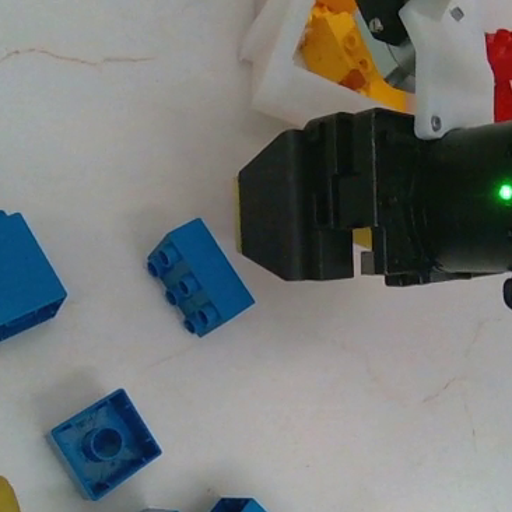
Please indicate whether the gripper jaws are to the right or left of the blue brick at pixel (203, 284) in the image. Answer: Right
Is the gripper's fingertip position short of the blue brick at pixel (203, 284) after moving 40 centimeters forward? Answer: No
